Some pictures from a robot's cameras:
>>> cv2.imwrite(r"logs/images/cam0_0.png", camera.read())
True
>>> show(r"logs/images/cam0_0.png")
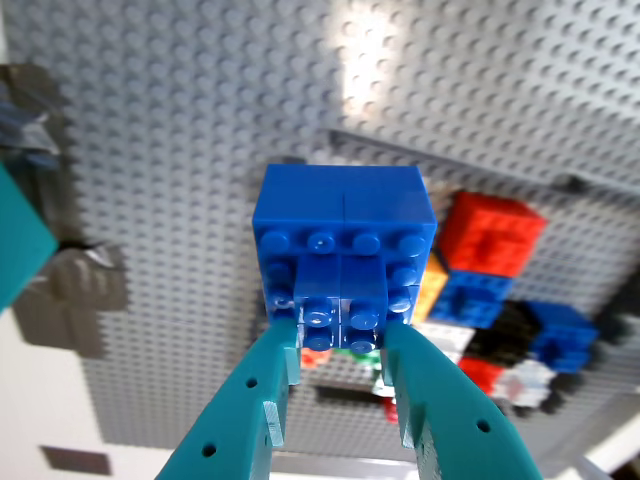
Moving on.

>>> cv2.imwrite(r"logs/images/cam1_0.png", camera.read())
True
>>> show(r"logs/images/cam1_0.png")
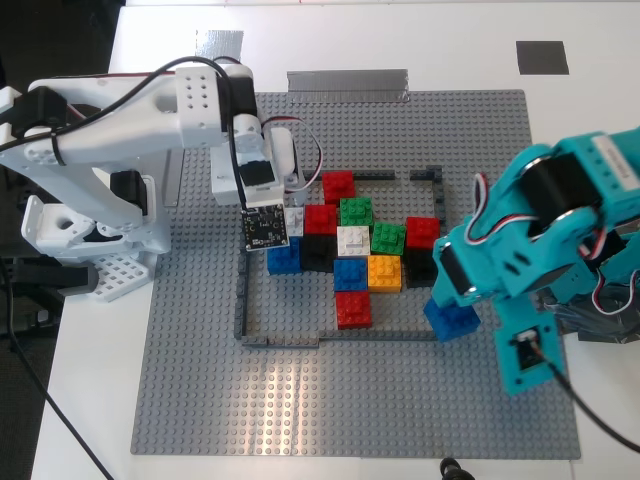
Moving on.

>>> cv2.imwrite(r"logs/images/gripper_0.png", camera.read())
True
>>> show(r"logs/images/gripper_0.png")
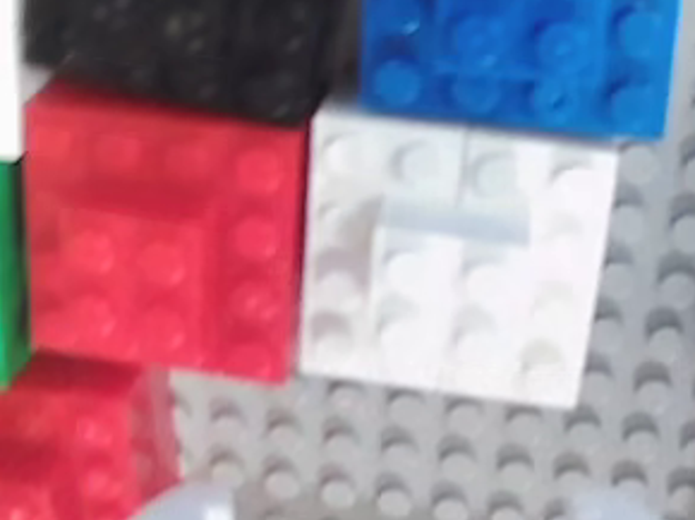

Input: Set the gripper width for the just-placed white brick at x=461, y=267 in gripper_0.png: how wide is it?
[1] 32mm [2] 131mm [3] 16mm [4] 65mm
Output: [1]
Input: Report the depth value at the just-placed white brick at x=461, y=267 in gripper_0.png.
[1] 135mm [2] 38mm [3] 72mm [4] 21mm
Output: [1]
